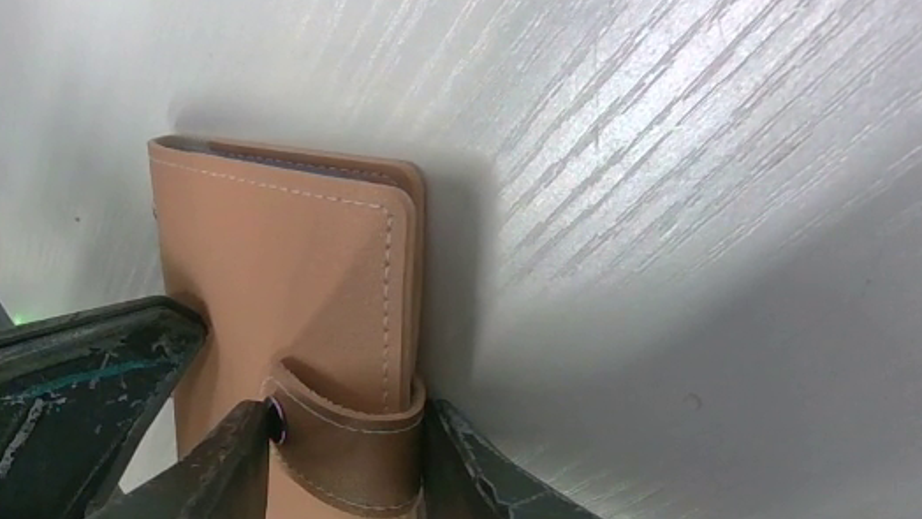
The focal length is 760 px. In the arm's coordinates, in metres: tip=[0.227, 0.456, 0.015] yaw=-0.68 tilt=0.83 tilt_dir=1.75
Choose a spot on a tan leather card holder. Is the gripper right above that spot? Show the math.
Tan leather card holder: at (292, 227)
Spot straight below the gripper: (345, 413)
Gap right in the picture ≈ -0.012 m
Gap up in the picture ≈ 0.035 m
Picture right, in the arm's axes = (cos(yaw), sin(yaw)) = (cos(-0.68), sin(-0.68)) = (0.778, -0.629)
Picture up, in the arm's axes = (-sin(yaw), cos(yaw)) = (0.629, 0.778)
Move = gap right × picture right + gap up × picture up = -0.012 × (0.778, -0.629) + 0.035 × (0.629, 0.778) = (0.013, 0.035) m
Target = tip + move = (0.227, 0.456) + (0.013, 0.035) = (0.240, 0.491) m
Length of the move = √(0.013² + 0.035²) = 0.037 m
Lined up (within 0.02 m)? 0.037 ≥ 0.02, so no
